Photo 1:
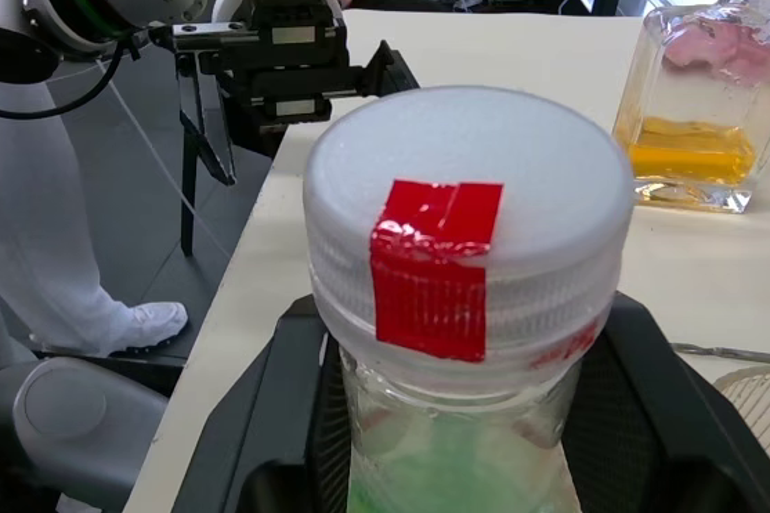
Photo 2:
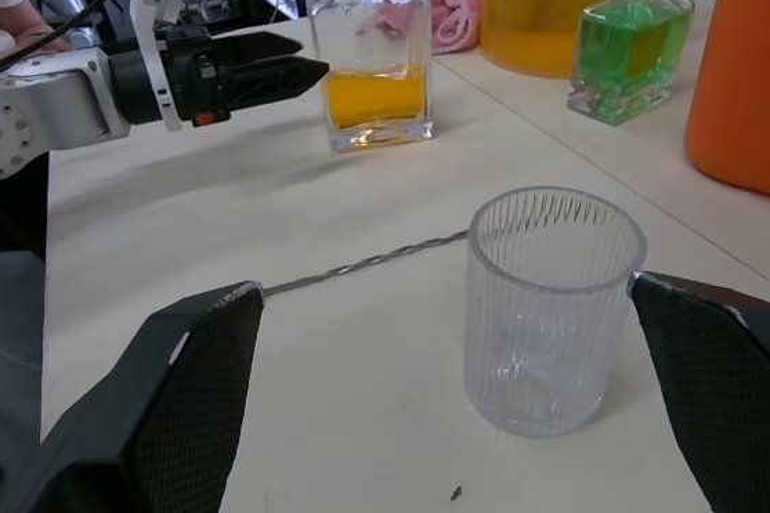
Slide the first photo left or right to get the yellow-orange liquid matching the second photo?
left
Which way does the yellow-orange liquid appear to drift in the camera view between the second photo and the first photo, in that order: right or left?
right
